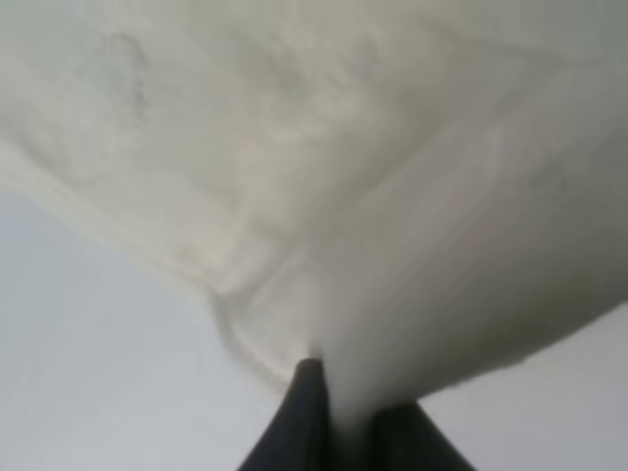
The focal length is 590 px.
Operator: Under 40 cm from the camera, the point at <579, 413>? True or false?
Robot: true
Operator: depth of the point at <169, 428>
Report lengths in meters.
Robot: ~0.208 m
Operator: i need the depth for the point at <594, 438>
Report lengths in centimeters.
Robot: ~18.5 cm
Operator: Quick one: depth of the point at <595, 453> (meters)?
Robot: ~0.186 m
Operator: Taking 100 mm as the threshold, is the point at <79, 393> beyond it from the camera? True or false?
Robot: true
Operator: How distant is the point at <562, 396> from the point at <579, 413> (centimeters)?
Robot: ~0.7 cm
